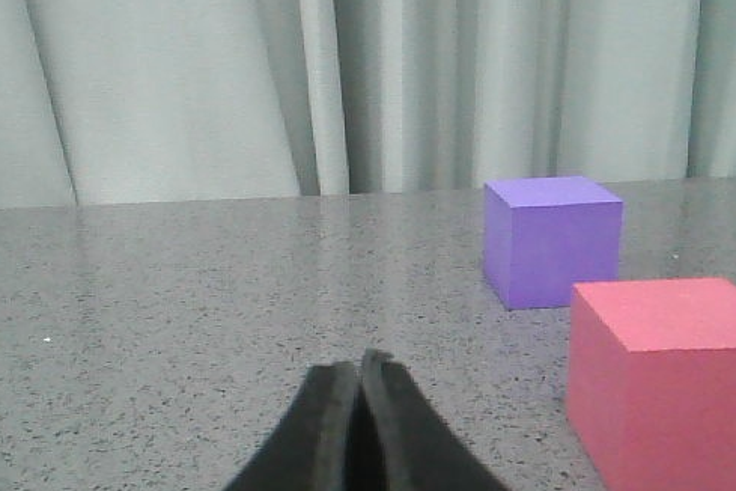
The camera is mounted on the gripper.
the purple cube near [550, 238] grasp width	78 millimetres.
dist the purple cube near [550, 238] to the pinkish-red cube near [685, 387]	166 millimetres.
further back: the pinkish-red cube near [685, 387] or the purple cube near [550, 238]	The purple cube.
